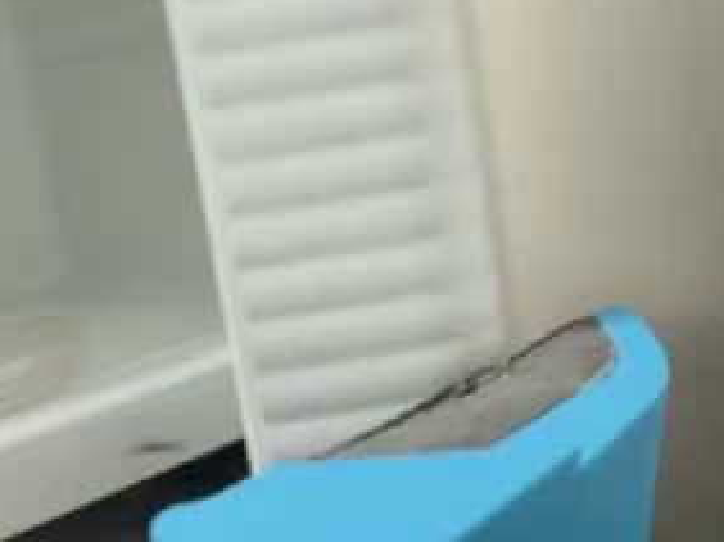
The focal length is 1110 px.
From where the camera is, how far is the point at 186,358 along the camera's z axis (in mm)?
429

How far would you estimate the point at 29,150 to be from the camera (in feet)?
1.958

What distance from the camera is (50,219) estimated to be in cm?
59.6

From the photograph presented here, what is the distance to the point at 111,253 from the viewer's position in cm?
56.8

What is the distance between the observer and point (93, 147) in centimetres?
55.4

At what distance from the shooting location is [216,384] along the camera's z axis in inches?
16.80
